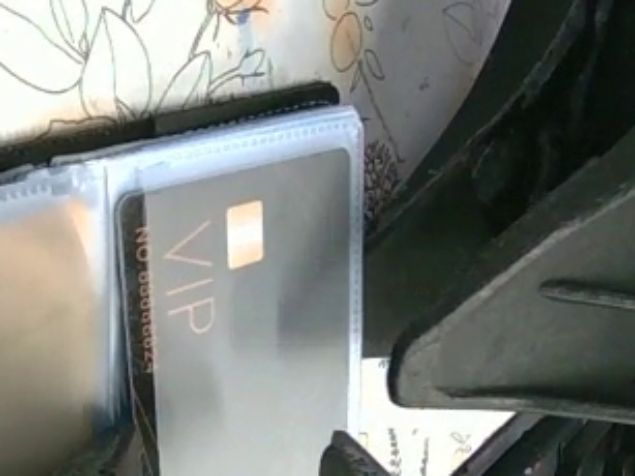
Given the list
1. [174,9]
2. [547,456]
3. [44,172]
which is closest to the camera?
[44,172]

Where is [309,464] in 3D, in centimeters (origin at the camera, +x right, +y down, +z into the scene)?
(-0.2, 4.8, 18.4)

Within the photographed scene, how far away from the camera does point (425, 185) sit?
0.20m

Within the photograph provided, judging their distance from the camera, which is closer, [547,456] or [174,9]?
[174,9]

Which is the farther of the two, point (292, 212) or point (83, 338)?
point (292, 212)

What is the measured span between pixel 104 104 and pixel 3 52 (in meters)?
0.02

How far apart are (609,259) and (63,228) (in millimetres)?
106

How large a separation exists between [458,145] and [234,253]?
0.07m

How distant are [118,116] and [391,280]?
0.08 metres

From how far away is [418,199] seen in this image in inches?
7.64

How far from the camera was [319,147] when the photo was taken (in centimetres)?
17.1

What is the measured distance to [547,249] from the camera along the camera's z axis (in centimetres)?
16.7

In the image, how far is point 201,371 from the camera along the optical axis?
15.4cm

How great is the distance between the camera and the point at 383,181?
21.8 cm

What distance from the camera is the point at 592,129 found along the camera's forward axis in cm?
22.0

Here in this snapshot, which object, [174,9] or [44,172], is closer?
[44,172]

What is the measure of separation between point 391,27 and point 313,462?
0.323 ft

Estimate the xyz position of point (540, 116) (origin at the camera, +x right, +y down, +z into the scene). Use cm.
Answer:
(5.0, -2.7, 21.2)

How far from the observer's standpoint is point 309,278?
0.17 meters

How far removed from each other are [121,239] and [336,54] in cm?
7.5

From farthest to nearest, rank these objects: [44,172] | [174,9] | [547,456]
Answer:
[547,456]
[174,9]
[44,172]

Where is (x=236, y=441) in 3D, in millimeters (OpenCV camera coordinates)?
(-15, 39, 164)

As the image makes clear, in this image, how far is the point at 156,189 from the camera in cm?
13.9
